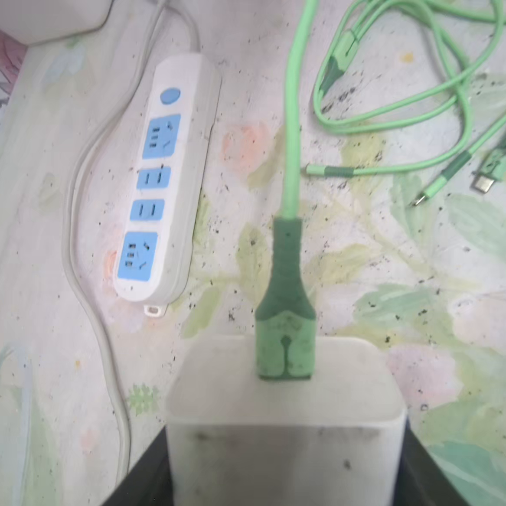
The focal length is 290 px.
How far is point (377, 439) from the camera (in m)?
0.067
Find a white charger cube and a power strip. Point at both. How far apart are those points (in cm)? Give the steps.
White charger cube: pixel (302, 443), depth: about 6.6 cm
Power strip: pixel (155, 250), depth: about 21.8 cm
Difference in the image plane: about 11.0 cm
Depth difference = 21.8 - 6.6 = 15.2 cm
Total distance = sqrt(difference in the image plane^2 + depth difference^2) = sqrt(11.0^2 + 15.2^2) = 18.8 cm
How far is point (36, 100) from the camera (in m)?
0.399
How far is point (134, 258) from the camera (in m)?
0.225
